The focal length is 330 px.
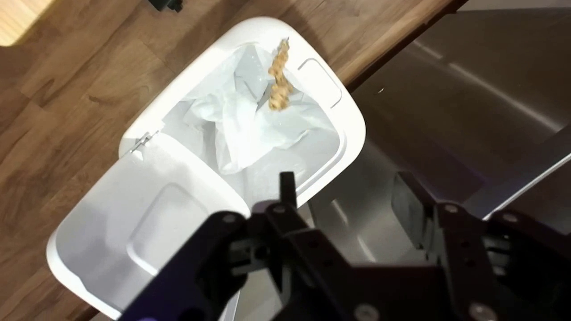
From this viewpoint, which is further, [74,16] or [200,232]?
[74,16]

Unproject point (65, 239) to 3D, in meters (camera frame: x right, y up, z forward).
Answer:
(-0.232, -0.081, 0.342)

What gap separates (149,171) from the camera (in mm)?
503

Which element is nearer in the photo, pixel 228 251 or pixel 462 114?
pixel 228 251

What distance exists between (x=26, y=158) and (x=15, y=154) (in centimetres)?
3.2

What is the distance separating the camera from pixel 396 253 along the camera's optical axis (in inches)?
17.70

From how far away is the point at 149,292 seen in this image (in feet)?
0.273

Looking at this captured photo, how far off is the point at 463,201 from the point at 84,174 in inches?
44.41

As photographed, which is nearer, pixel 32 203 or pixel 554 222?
pixel 554 222

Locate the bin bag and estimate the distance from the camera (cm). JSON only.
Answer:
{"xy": [250, 129], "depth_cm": 76.0}

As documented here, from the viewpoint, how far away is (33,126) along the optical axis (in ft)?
3.340

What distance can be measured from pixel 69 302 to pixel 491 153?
62.09 inches

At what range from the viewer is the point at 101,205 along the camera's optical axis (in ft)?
1.313

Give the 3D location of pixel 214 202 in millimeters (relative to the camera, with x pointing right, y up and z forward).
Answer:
(-134, -75, 599)

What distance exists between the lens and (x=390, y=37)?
1.040 m

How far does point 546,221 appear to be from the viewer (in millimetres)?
351

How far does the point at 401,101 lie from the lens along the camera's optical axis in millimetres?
759

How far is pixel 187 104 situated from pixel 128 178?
314mm
